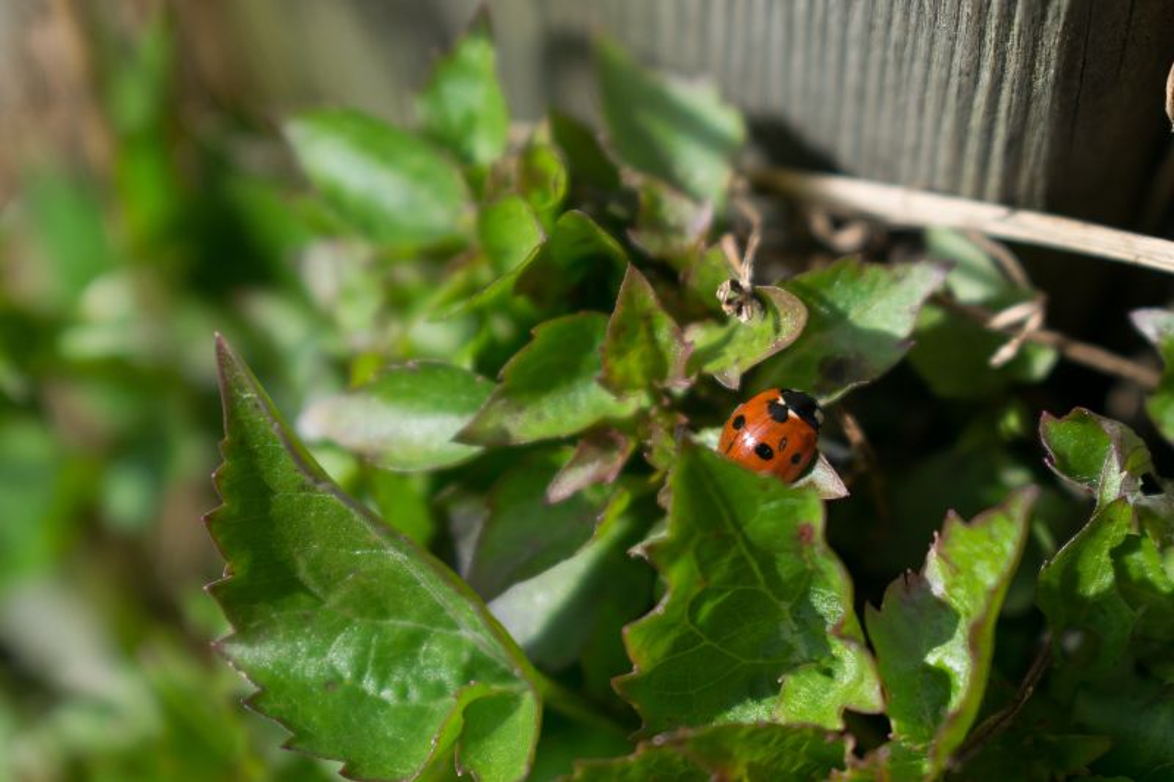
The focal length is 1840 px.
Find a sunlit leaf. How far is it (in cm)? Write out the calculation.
Location: (947, 630)
Opposite edges: (906, 747), (1017, 492)
Apparent span = √((1017 − 906)² + (747 − 492)²) = 278 px
True span ≈ 1.7 cm
Distance = focal length × true span ÷ apparent span = 1840 × 1.7 ÷ 278 = 11.3 cm
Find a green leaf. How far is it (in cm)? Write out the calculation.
Location: (746, 608)
Opposite edges: (713, 452), (766, 719)
Apparent span = √((766 − 713)² + (719 − 452)²) = 272 px
True span ≈ 1.7 cm
Distance = focal length × true span ÷ apparent span = 1840 × 1.7 ÷ 272 = 11.5 cm
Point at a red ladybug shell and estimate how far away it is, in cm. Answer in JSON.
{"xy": [774, 433], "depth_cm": 12.0}
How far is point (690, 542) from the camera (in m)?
0.114
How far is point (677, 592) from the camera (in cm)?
11.5
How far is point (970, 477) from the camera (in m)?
0.137
